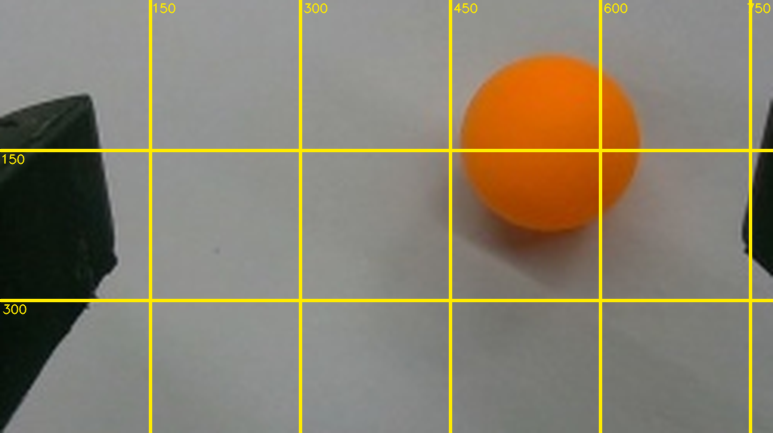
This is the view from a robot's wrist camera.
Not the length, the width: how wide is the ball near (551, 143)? Maybe 3.8 centimetres.
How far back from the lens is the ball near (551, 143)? The ball near (551, 143) sits about 14.4 centimetres away.
